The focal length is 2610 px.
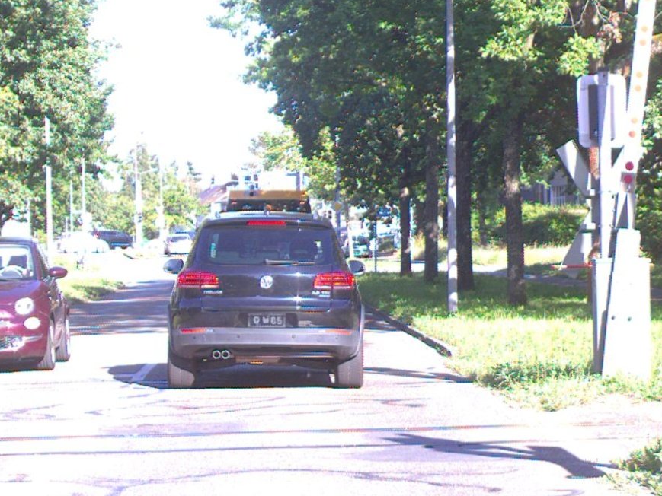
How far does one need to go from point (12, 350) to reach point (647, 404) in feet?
32.3

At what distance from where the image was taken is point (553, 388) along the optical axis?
2277cm

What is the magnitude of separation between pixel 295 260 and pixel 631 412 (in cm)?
414

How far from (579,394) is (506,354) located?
7.73m

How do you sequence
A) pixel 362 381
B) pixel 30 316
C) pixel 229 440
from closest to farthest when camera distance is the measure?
pixel 229 440
pixel 362 381
pixel 30 316

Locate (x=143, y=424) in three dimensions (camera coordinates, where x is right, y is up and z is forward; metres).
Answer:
(-1.43, -1.34, 20.03)

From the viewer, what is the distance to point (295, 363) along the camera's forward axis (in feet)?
78.4

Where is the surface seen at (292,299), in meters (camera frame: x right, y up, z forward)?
(-0.34, -0.45, 23.37)

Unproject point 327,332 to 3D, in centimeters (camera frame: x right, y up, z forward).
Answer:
(-4, -75, 2327)

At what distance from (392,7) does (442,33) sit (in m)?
1.92

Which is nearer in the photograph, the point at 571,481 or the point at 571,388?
the point at 571,481

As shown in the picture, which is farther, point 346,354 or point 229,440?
point 346,354

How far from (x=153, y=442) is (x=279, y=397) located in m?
4.35

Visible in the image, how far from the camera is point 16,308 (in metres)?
28.4

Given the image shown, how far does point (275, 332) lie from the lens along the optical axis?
23.2m

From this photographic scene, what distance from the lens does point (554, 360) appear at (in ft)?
86.6

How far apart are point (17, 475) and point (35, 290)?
41.9 ft

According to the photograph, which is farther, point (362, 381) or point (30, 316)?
point (30, 316)

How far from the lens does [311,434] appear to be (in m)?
18.8

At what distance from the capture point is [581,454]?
16795mm

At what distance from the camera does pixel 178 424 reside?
65.4 feet

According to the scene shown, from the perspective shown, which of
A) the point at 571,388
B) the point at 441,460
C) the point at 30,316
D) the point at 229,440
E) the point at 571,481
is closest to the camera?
the point at 571,481

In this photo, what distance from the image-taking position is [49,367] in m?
28.5
